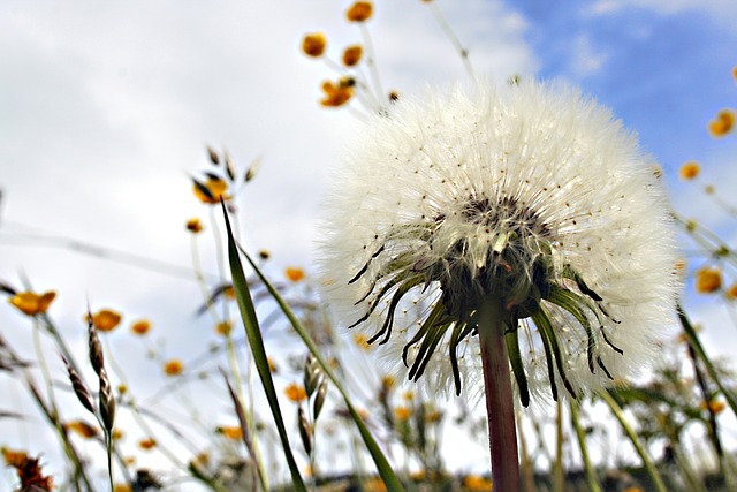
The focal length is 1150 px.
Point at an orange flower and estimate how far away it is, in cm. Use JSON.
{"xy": [32, 302], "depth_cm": 53.2}
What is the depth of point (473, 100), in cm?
38.7
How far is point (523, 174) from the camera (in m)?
0.380
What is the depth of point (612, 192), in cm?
37.7
